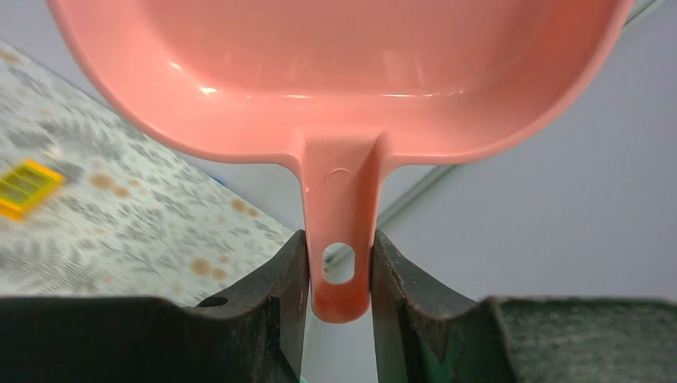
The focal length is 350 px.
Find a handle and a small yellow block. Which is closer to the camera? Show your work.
Handle: pixel (339, 177), depth ≈ 11.2 cm
Small yellow block: pixel (31, 181), depth ≈ 59.1 cm
Compare the depths: 11.2 < 59.1
Closer: handle
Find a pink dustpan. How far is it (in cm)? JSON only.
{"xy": [344, 89], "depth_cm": 11.8}
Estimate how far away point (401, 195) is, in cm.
81.0
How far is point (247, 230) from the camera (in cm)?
83.9
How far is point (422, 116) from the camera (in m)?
0.11
